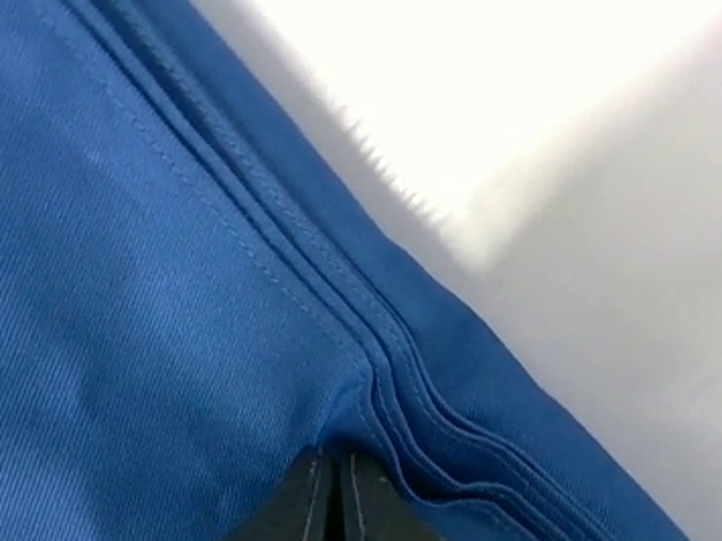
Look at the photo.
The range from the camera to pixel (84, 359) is 130 millimeters.
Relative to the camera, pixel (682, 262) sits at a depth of 147 millimeters.
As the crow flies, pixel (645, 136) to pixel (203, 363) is 87 millimeters.
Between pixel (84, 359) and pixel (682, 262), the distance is 107 millimeters.
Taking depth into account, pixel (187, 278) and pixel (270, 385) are 22 millimeters apart.
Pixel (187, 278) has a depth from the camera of 131 millimeters.
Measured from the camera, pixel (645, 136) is 145 millimeters away.
